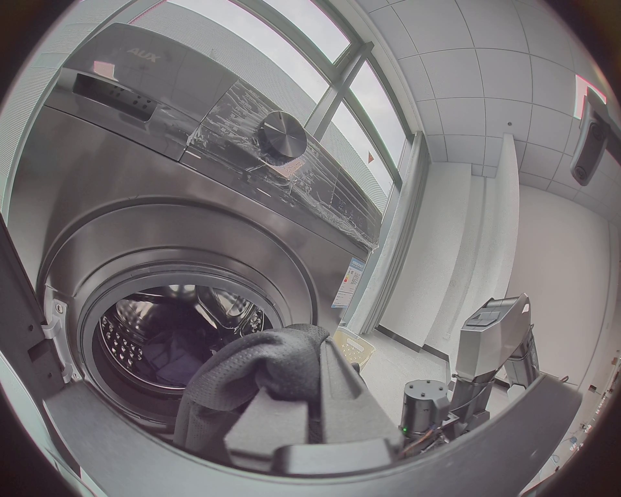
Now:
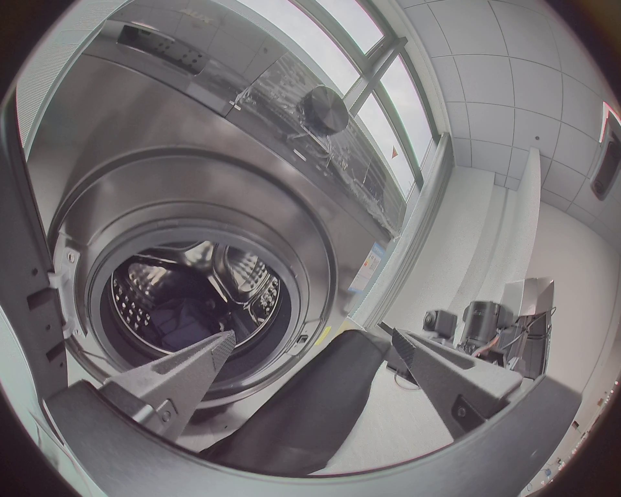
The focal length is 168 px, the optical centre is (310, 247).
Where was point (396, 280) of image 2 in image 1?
[387, 282]
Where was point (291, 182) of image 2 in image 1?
[255, 215]
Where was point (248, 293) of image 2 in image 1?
[237, 317]
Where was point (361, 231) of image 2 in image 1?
[336, 250]
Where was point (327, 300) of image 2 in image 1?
[312, 320]
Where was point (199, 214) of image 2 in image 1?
[168, 259]
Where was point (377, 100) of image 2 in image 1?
[348, 108]
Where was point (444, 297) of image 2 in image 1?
[437, 291]
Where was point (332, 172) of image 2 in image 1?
[296, 199]
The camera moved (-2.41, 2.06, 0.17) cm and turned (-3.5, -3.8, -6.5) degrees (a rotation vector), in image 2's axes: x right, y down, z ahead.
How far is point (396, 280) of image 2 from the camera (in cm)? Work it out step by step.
Match in image 1: (387, 282)
Lens distortion: too large to triangulate
Estimated depth: about 182.3 cm
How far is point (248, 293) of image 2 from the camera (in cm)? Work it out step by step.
Match in image 1: (237, 317)
Lens distortion: too large to triangulate
Estimated depth: about 56.1 cm
